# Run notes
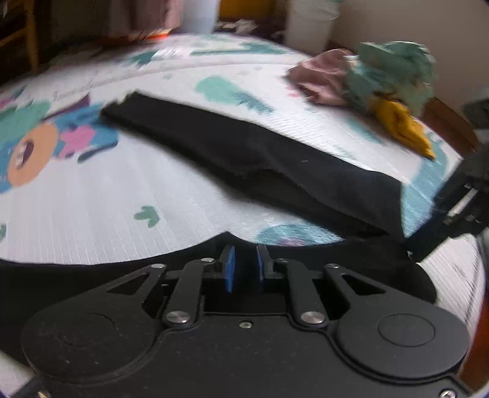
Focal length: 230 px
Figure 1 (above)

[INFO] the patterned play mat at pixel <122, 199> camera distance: 23.8 cm
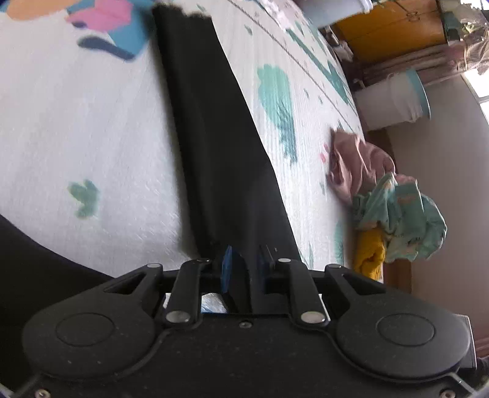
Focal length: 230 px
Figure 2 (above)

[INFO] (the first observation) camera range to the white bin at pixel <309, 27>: 106.0 cm
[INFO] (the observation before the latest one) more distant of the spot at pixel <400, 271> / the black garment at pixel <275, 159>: The black garment at pixel <275, 159>
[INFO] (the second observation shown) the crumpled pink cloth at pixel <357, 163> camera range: 46.0 cm
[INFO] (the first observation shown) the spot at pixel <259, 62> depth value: 66.4 cm
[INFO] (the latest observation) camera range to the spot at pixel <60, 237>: 11.5 cm
